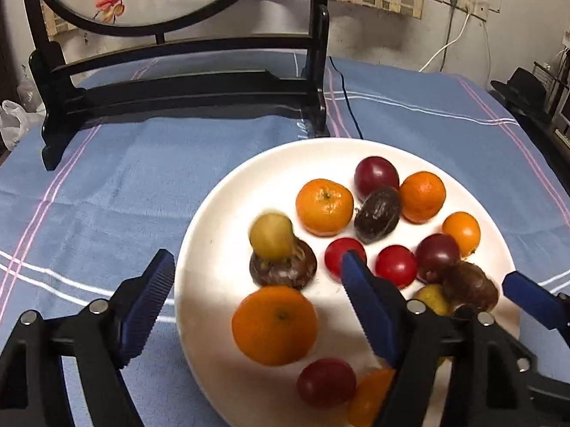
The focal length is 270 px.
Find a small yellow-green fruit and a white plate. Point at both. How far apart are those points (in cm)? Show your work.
Small yellow-green fruit: pixel (272, 236), depth ~ 14.1 cm
White plate: pixel (213, 212), depth ~ 17.8 cm
Difference in the image plane ~ 3.8 cm
Depth difference = 17.8 - 14.1 = 3.7 cm
Distance = sqrt(difference in the image plane**2 + depth difference**2) = sqrt(3.8**2 + 3.7**2) = 5.3 cm
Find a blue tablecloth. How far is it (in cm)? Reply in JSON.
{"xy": [131, 178], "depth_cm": 24.5}
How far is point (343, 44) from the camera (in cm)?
84.6
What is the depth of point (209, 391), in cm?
9.4
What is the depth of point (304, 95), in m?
0.288
